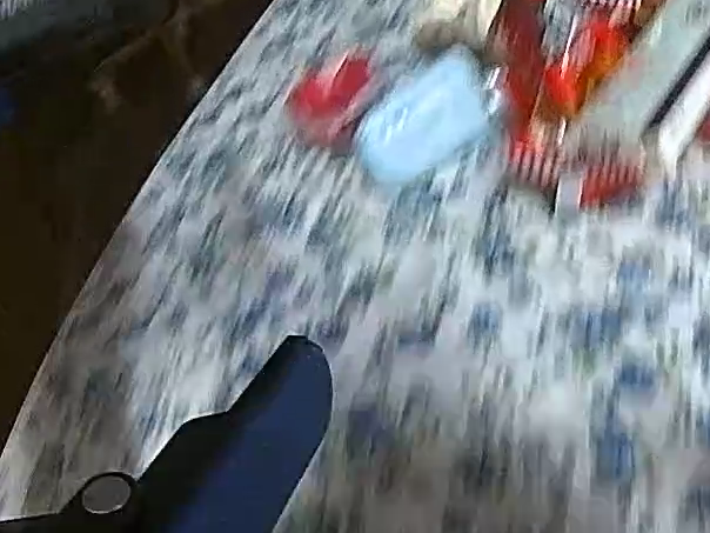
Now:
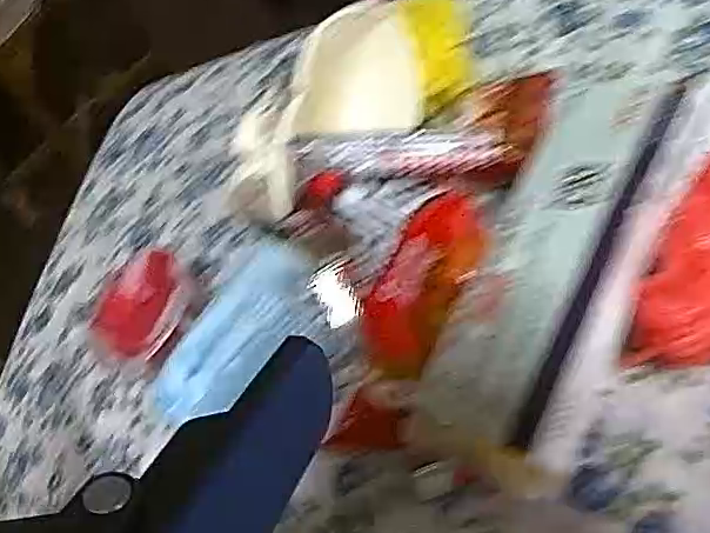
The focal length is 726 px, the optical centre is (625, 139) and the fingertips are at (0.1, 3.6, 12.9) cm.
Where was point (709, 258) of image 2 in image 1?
out of view
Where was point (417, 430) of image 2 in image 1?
[566, 145]
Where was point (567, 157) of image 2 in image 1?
out of view
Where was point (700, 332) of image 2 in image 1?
out of view
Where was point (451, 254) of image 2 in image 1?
[601, 54]
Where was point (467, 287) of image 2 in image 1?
[610, 70]
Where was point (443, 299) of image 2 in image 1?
[594, 76]
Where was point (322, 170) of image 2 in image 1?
out of view
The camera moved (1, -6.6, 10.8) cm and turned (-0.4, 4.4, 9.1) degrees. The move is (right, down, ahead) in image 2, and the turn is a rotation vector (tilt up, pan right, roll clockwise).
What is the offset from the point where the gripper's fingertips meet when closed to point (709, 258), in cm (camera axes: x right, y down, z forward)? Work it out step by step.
Match in image 1: out of view, so can't triangulate
Depth by eye ≈ 18.3 cm
Right of the camera = (x − centre x) × depth / focal length = (709 − 625) × 18.3 / 726 = 2.1 cm
Down from the camera = (y − centre y) × depth / focal length = (258 − 139) × 18.3 / 726 = 3.0 cm
From the fingertips = (right, down, depth) − fingertips = (2.1, 3.0, 18.3) − (0.1, 3.6, 12.9) = (2.0, -0.6, 5.4) cm
Would closing now pinch that exact spot? no
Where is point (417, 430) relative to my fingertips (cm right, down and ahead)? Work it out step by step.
Match in image 1: (566, 145)
Lens distortion: too large to triangulate
Depth by eye ≈ 15.2 cm
Right of the camera ≈ -4.8 cm
Down from the camera ≈ 6.6 cm
From the fingertips = (right, down, depth) − fingertips = (-4.8, 6.6, 15.2) − (0.1, 3.6, 12.9) = (-4.9, 3.0, 2.3) cm
Would closing now pinch that exact spot? no
